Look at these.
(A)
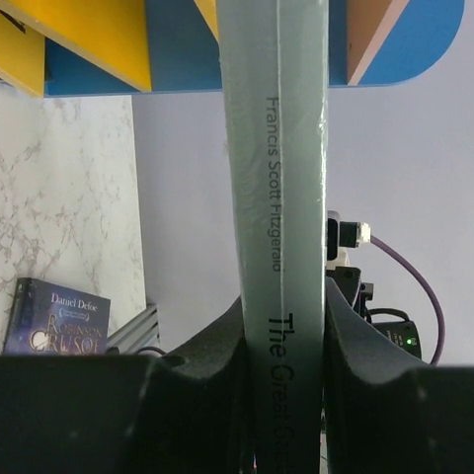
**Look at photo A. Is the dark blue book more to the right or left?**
Left.

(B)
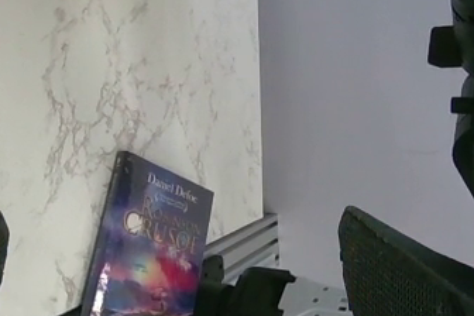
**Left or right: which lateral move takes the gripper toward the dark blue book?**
Left.

